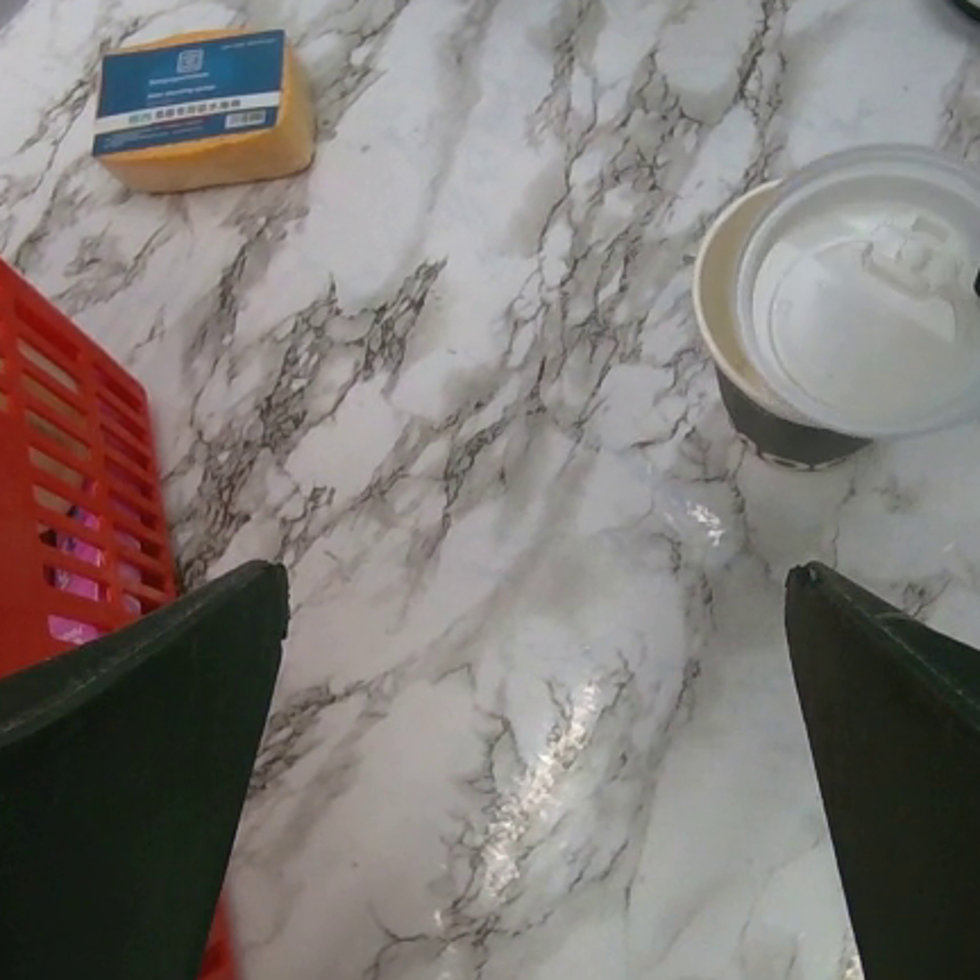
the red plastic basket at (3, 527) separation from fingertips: 9 inches
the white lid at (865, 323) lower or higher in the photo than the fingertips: higher
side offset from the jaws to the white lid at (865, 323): right: 4 inches
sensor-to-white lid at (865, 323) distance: 11 inches
